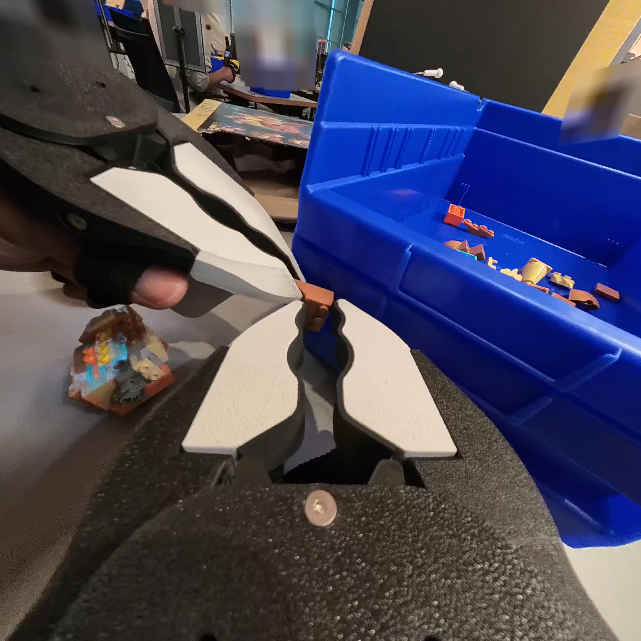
- Estimate how far from the lens pixel [377, 209] is.
- 206 millimetres
- From where this photo was taken, how far away is pixel [132, 243]?
- 97 millimetres
- What's the range from the camera to pixel [77, 265]?
- 107 millimetres
- i need the depth for pixel [585, 31]
- 313 millimetres
- what is distance of pixel [392, 153] to the camera
- 181 millimetres
- pixel [365, 188] or pixel [129, 597] nearer to camera
- Pixel [129, 597]
